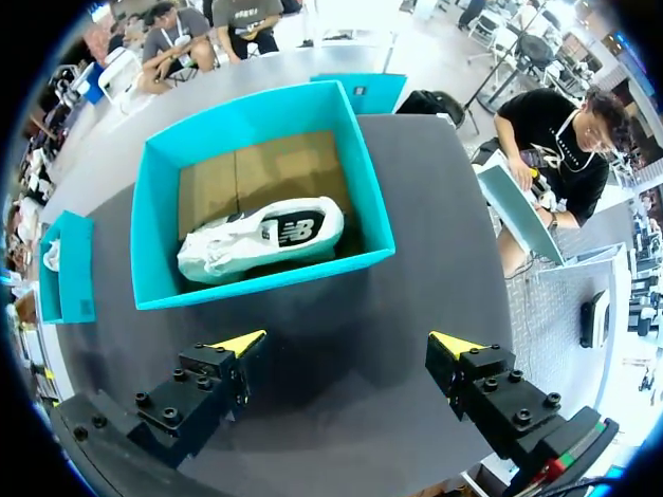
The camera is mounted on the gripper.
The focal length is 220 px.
What's the camera's distance to pixel (181, 212) (mm)?
=> 382 mm
Which one is farther, camera-wise: pixel (242, 128) or pixel (473, 104)?
=> pixel (473, 104)
Depth comparison between pixel (478, 355) and pixel (349, 371): which is farther?
=> pixel (349, 371)
How much distance separates the camera from pixel (349, 420) (mm)?
=> 333 mm
How far does pixel (321, 204) lie from the point of view of this shot (mm)?
=> 289 mm
